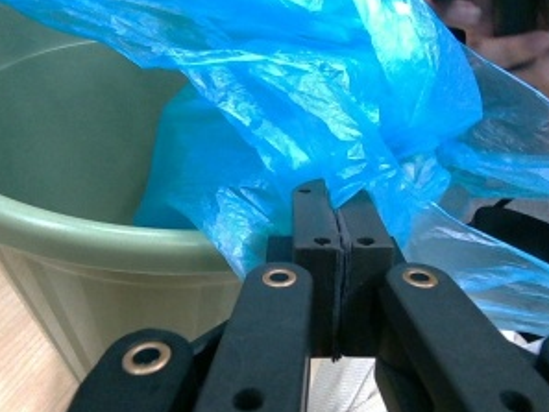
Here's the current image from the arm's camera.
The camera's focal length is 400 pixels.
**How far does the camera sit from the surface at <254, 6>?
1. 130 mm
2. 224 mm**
1.

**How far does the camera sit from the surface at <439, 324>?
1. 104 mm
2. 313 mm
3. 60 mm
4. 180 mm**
3.

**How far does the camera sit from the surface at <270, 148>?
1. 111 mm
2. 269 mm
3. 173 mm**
1.

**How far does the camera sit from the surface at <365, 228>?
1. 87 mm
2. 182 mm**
1.

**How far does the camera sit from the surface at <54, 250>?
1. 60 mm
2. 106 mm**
2.

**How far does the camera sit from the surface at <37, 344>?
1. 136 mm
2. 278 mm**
2.

